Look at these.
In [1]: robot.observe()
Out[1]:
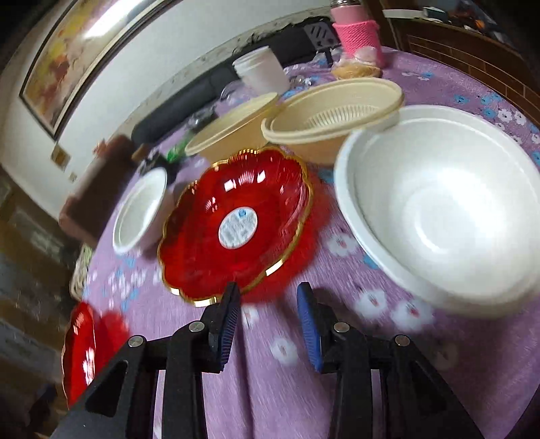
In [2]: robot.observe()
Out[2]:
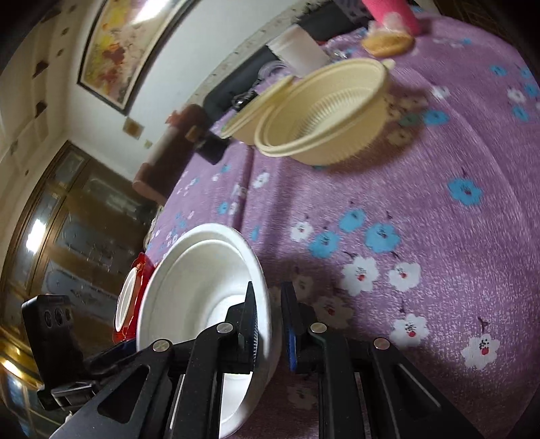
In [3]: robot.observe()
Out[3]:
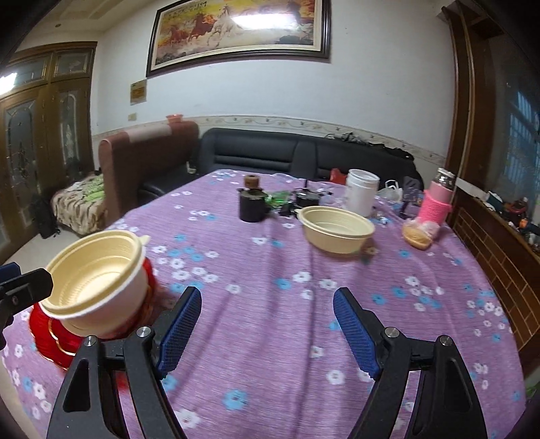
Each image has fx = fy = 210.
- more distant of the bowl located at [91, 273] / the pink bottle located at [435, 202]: the pink bottle
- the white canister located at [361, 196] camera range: 464 mm
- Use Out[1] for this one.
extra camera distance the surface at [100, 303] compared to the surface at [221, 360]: 197 mm
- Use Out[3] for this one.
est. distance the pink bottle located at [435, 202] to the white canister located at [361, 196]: 201 mm
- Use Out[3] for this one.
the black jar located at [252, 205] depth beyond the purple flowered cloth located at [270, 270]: 112 mm
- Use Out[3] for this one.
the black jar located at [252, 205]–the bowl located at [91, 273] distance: 318 mm
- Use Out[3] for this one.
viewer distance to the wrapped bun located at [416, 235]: 385 mm
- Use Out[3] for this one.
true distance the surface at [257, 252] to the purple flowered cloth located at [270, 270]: 48 mm
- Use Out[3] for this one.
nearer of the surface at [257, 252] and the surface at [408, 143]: the surface at [257, 252]
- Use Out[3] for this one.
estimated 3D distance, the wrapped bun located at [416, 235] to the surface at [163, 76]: 2470 mm
